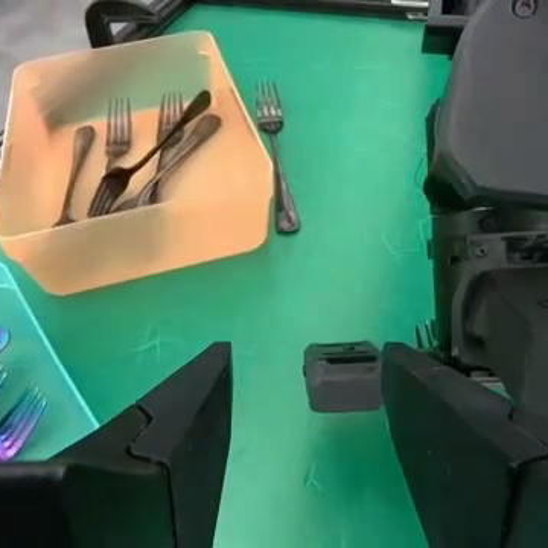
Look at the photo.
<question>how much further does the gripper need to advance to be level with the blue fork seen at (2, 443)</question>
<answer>0.122 metres</answer>
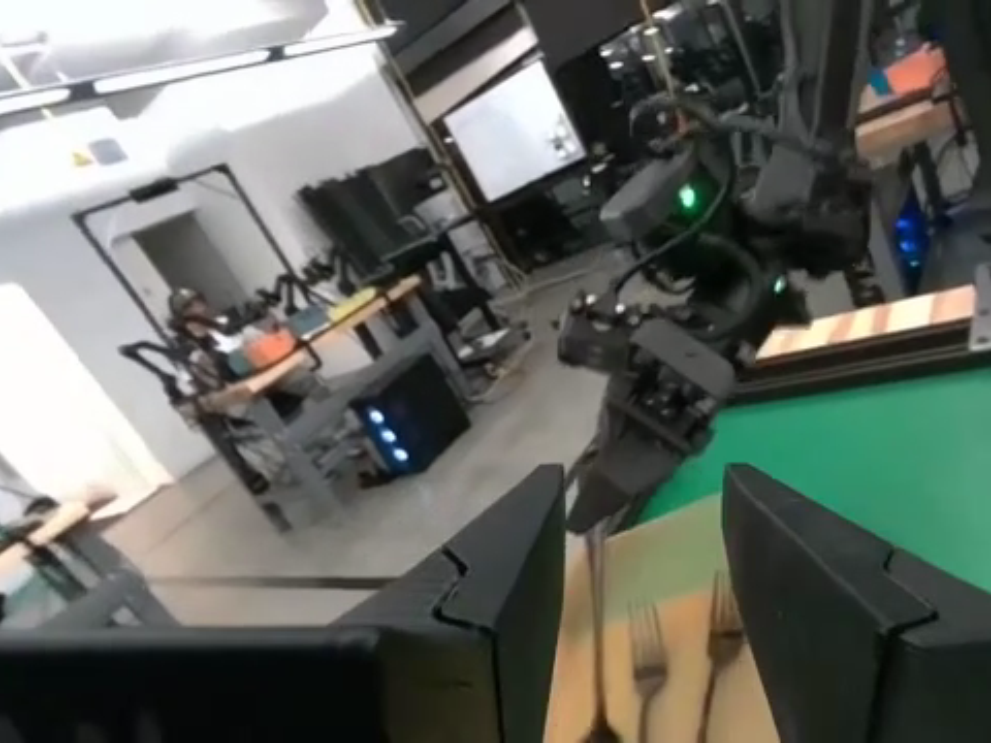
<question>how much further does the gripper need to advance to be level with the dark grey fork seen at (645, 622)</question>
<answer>0.298 metres</answer>
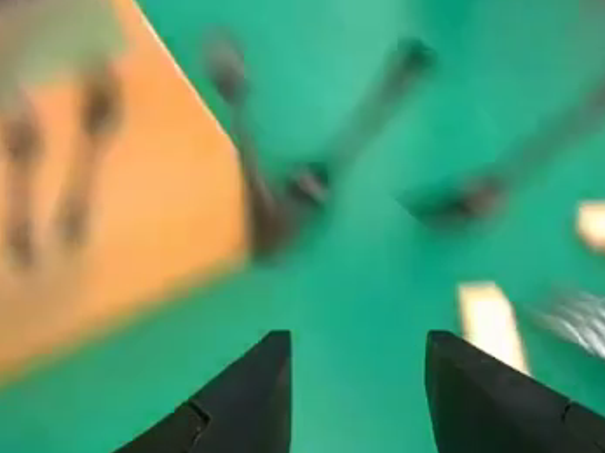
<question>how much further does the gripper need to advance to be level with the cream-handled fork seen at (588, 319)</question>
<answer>0.132 metres</answer>
